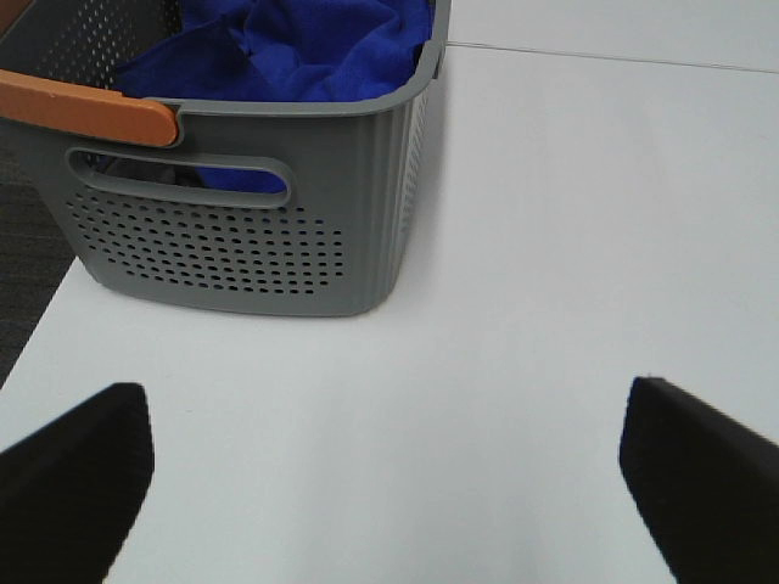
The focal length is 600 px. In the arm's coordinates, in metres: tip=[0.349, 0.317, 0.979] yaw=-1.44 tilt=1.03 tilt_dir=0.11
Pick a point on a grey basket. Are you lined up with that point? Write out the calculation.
Grey basket: pixel (312, 250)
Going straight down, the gripper lands: below the image
Gap right in the image ~ -0.037 m
Gap up in the image ~ 0.188 m
Image right, in the arm's axes = (cos(yaw), sin(yaw)) = (cos(-1.44), sin(-1.44)) = (0.130, -0.991)
Image up, in the arm's axes = (-sin(yaw), cos(yaw)) = (0.991, 0.130)
Move = gap right * image right + gap up * image up = -0.037 * (0.130, -0.991) + 0.188 * (0.991, 0.130) = (0.181, 0.061) m
New position = tip + move = (0.349, 0.317) + (0.181, 0.061) = (0.530, 0.378) m
Length of the move = sqrt(0.181**2 + 0.061**2) = 0.191 m
Lined up (within 0.02 m)? 0.191 >= 0.02, so no
